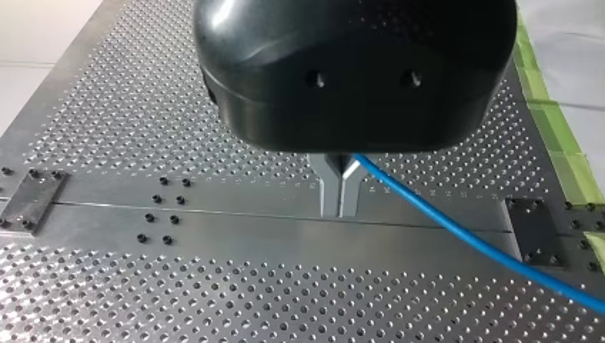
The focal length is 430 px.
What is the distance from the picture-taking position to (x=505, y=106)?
692 millimetres

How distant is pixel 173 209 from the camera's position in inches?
21.50

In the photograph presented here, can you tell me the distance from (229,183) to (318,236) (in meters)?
0.14

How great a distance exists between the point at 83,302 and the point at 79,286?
0.070 ft

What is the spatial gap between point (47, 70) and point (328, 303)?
0.63m

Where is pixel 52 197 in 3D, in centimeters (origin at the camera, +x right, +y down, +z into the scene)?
(-32.3, 1.6, 55.1)

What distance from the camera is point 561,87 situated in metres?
0.73

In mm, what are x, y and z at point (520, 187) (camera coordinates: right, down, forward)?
(284, 4, 582)

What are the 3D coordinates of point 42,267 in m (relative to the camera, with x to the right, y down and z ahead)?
(-0.299, 0.093, 0.489)

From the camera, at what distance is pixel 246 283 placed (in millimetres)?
482

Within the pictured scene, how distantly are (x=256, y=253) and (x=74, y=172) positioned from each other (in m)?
0.28

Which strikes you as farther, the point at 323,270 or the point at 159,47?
the point at 159,47

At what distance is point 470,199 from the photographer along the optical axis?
567mm

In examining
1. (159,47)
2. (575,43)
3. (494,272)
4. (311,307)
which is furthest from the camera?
(575,43)

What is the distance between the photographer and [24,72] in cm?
72.9

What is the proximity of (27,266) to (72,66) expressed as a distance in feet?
1.28

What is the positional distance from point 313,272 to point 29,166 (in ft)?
1.36

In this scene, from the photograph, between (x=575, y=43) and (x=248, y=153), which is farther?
(x=575, y=43)

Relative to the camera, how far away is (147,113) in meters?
0.67

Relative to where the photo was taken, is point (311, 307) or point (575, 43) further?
point (575, 43)

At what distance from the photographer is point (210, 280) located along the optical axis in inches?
19.02

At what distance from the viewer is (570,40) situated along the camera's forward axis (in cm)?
83.6

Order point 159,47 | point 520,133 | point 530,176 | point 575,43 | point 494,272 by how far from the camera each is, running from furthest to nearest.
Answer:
point 575,43 → point 159,47 → point 520,133 → point 530,176 → point 494,272
